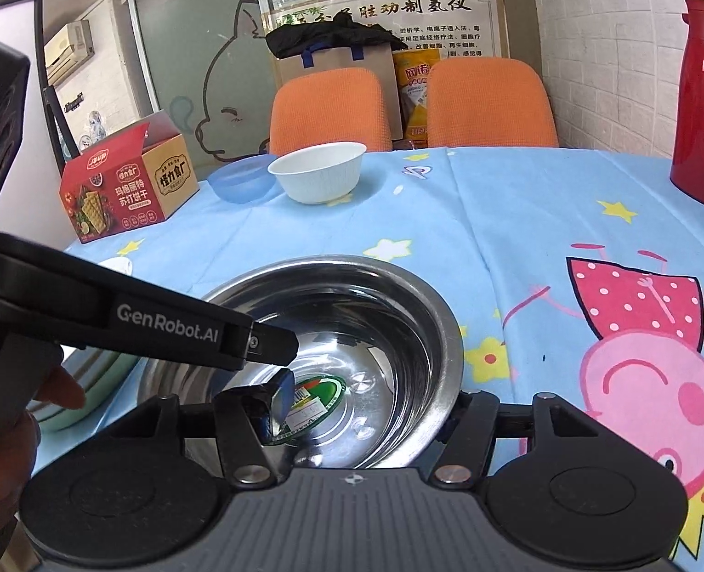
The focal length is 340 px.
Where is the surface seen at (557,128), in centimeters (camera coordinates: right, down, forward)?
(75.5, -58.5, 100.3)

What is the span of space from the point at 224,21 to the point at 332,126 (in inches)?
37.00

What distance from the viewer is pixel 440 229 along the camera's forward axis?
0.28 m

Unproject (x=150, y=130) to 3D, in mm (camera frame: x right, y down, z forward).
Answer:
(-330, -257, 451)

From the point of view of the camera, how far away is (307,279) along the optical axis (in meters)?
0.16

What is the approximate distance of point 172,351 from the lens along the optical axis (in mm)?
91

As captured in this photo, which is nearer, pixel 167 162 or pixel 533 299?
pixel 533 299

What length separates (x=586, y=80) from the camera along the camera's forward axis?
687mm

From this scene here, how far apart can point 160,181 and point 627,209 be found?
0.60 metres

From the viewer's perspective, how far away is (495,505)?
0.149 ft

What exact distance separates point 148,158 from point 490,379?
496 mm

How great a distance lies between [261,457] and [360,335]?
0.317ft

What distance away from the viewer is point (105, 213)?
0.45 m

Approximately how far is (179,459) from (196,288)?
0.25 metres

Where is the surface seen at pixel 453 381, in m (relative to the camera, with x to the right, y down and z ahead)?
(0.030, 0.028, 0.096)

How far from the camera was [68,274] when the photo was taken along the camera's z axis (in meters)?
0.07

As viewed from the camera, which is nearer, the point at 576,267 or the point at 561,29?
the point at 576,267

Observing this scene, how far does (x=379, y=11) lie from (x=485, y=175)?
44.64 inches

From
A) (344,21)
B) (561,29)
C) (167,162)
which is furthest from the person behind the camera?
(344,21)

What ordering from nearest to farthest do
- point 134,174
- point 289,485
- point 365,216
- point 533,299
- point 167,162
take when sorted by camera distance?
point 289,485 → point 533,299 → point 365,216 → point 134,174 → point 167,162

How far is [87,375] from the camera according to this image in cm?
16.6

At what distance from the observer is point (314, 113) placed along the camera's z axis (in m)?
0.88

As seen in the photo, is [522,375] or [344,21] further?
[344,21]
